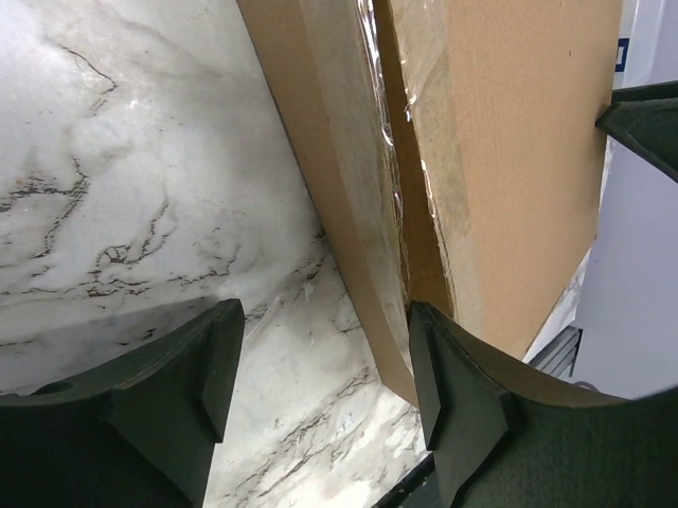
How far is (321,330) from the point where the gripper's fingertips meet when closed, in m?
0.055

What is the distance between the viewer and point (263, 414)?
0.184 metres

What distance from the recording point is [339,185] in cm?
14.7

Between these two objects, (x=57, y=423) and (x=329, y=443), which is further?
(x=329, y=443)

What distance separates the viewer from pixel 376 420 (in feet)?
0.865

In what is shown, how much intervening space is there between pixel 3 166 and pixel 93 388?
65 millimetres

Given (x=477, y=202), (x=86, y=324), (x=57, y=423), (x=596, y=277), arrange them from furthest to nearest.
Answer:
1. (x=596, y=277)
2. (x=477, y=202)
3. (x=86, y=324)
4. (x=57, y=423)

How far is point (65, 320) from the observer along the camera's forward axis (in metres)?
0.116

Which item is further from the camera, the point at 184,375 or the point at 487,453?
the point at 184,375

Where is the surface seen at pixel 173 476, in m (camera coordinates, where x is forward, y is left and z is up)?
(0.088, 0.036, -0.047)

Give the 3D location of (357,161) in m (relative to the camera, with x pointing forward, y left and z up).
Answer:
(0.128, -0.005, 0.030)

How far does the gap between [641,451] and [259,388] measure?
0.158 metres

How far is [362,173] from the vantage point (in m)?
0.129

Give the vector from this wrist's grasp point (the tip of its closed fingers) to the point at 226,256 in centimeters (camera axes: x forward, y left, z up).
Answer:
(0.2, 3.5, 2.0)

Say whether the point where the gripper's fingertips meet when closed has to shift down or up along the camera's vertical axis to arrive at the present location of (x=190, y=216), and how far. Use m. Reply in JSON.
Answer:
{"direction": "up", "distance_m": 0.033}

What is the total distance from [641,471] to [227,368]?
111mm

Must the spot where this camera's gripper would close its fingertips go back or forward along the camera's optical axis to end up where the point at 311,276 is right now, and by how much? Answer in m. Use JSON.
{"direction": "forward", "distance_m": 0.038}

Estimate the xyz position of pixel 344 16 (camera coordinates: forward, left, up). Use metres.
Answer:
(0.099, -0.001, 0.058)

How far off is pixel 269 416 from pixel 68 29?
0.158 meters

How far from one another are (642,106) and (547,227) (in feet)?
0.269

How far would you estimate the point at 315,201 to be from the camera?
175mm

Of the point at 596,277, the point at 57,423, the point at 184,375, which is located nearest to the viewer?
the point at 57,423

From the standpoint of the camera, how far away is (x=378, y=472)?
283 mm

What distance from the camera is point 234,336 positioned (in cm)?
13.7

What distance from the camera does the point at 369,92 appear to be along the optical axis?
106 millimetres

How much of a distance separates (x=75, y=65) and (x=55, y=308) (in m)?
0.065

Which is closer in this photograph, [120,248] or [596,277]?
[120,248]
